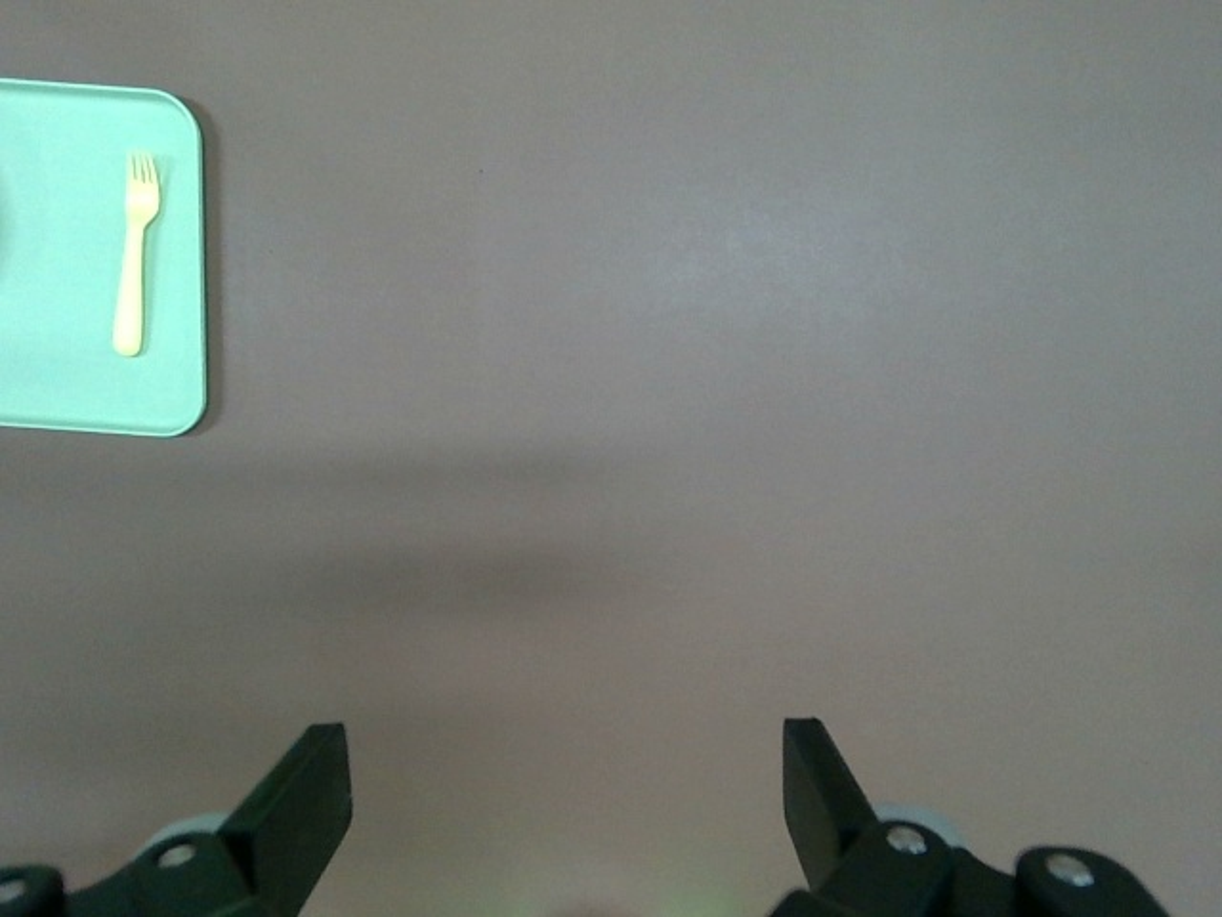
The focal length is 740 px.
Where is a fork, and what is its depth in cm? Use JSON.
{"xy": [142, 201], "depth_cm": 56.9}
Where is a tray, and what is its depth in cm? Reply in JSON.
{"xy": [69, 134], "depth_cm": 56.5}
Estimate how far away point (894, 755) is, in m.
0.635
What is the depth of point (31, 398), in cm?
60.4
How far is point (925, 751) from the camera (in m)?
0.633
